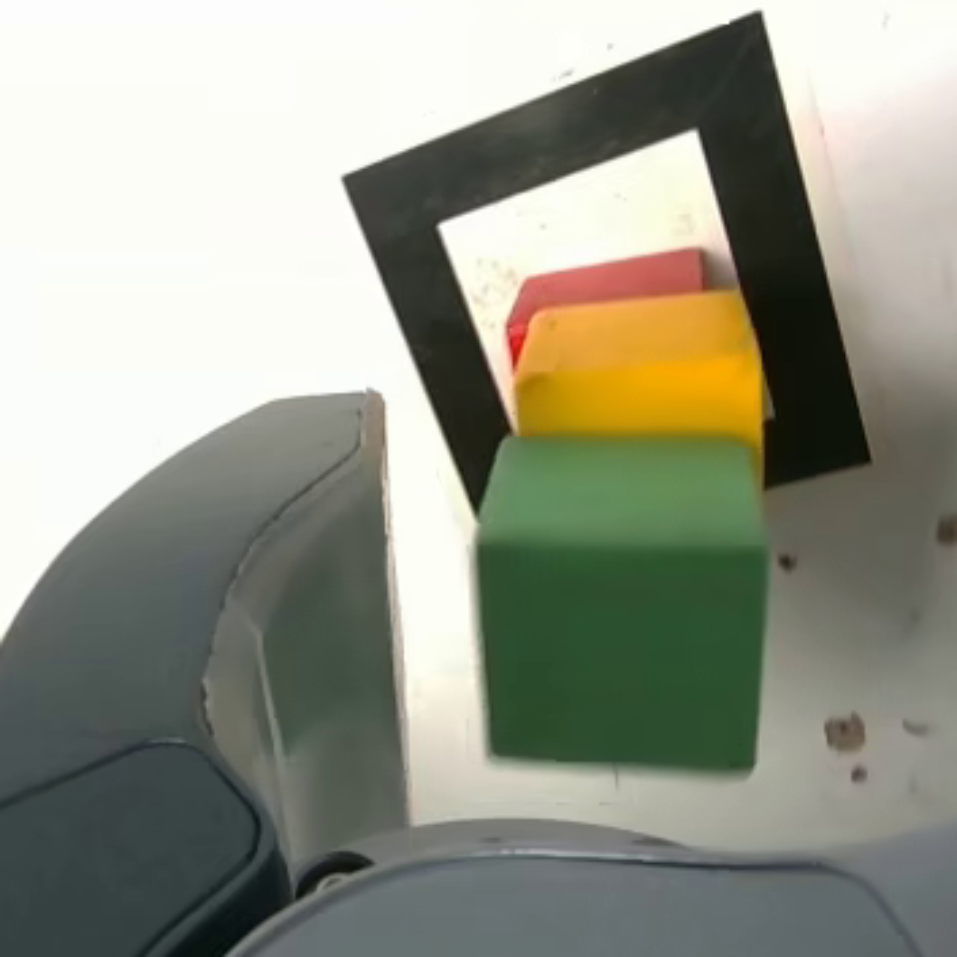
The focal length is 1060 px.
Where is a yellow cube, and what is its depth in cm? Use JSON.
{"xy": [662, 367], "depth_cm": 17.2}
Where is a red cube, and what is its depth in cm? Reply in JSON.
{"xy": [662, 272], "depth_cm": 23.4}
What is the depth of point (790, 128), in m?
0.224
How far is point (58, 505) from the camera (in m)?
0.312
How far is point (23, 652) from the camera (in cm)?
8.4
